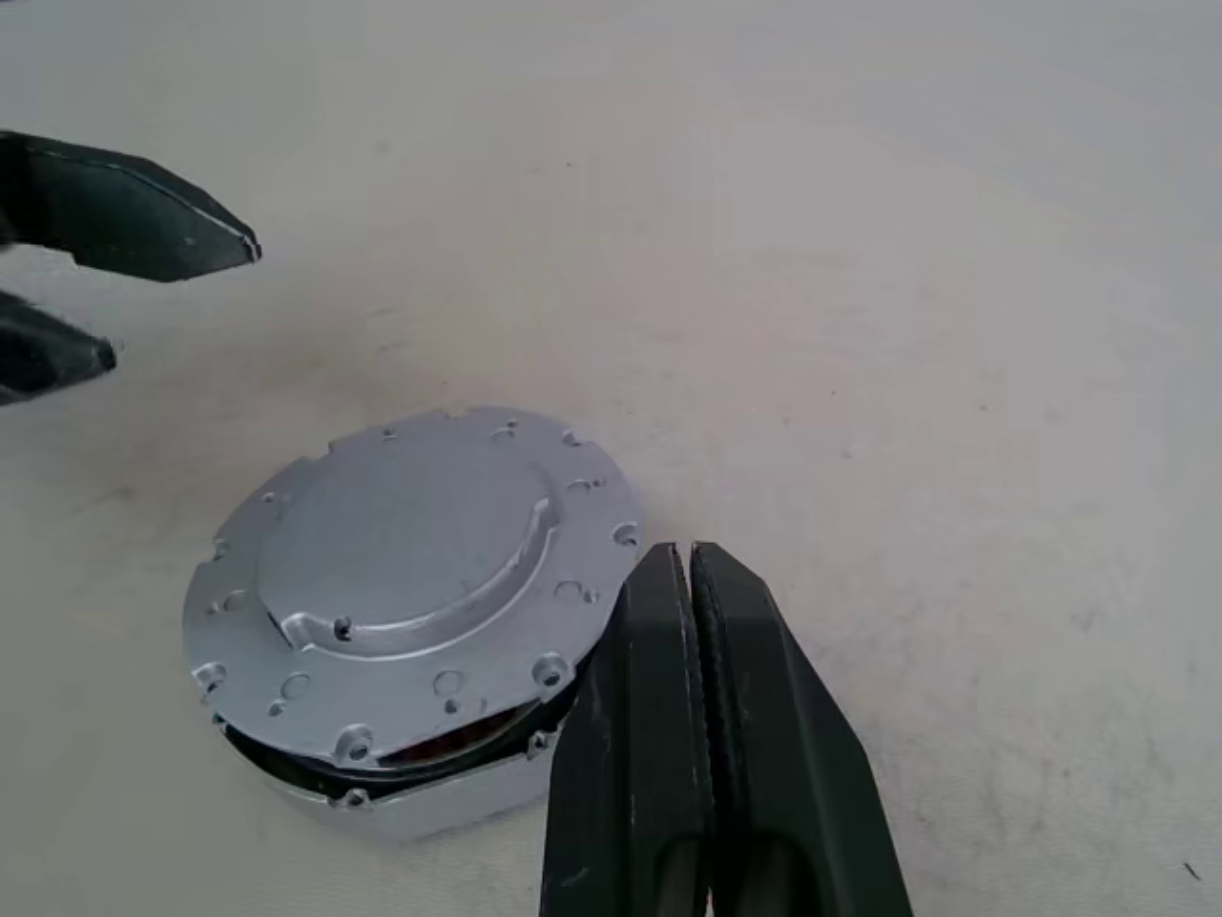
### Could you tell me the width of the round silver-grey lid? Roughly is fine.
9 cm

